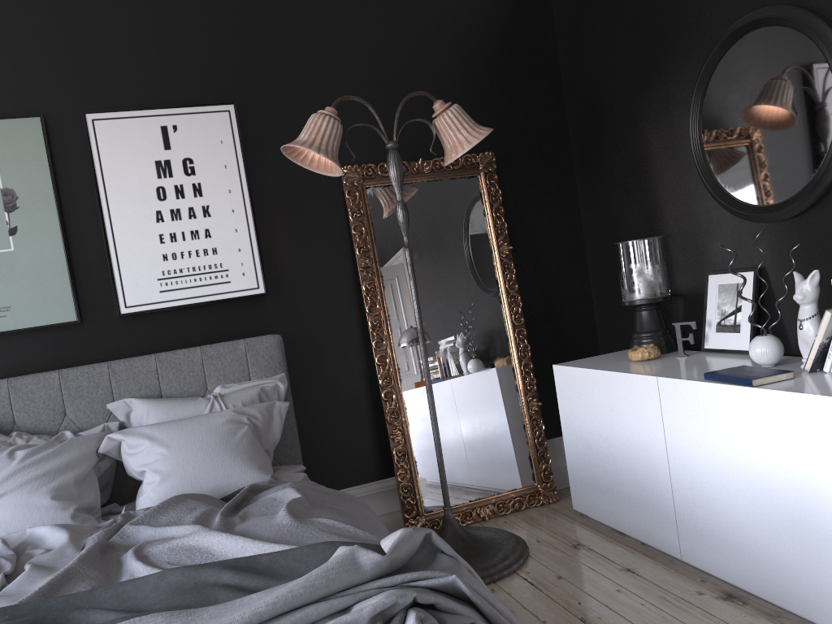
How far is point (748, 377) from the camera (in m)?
2.819
